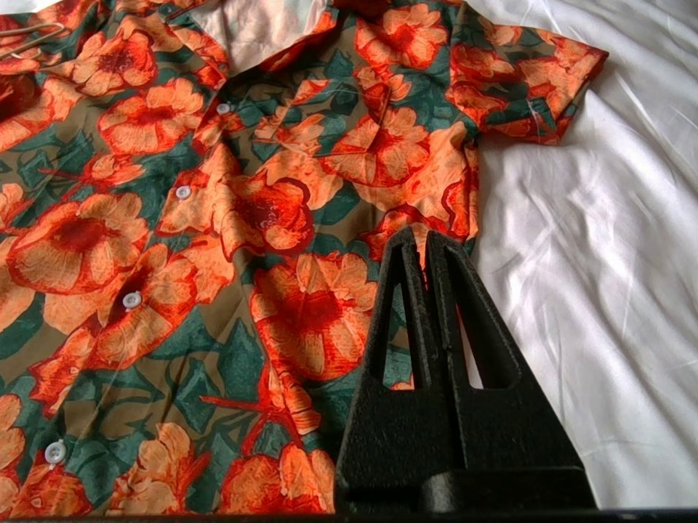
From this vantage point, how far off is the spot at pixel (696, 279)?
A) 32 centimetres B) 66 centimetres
A
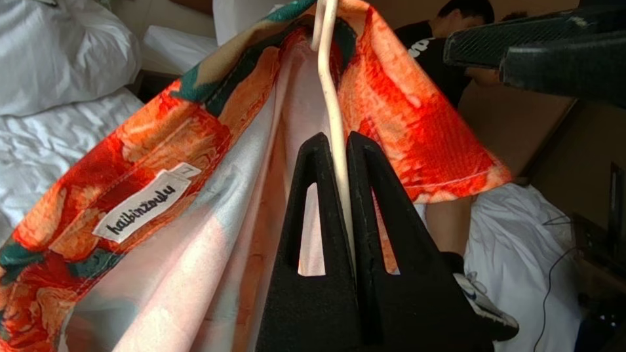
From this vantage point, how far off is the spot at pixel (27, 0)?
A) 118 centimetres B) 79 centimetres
B
